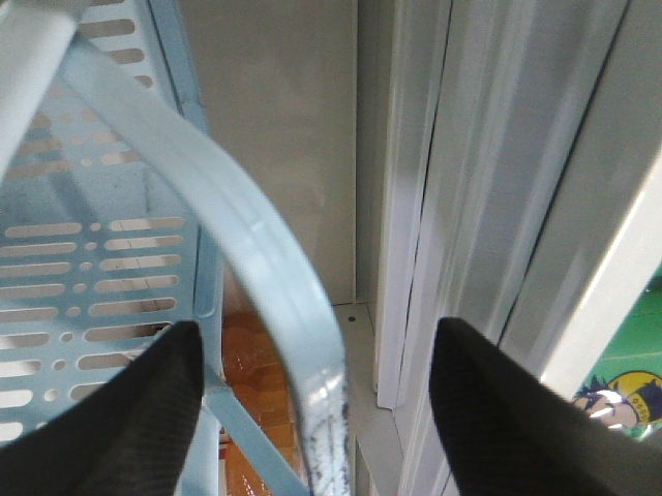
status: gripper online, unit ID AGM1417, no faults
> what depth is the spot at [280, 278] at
around 9.0 cm
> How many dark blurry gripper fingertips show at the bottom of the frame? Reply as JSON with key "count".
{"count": 2}
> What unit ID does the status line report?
AGM1417
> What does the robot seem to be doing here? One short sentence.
It seems to be reaching in toward a light blue slotted basket or rack.
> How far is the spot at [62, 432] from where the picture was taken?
around 7.3 cm
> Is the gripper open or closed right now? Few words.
open, fingers apart
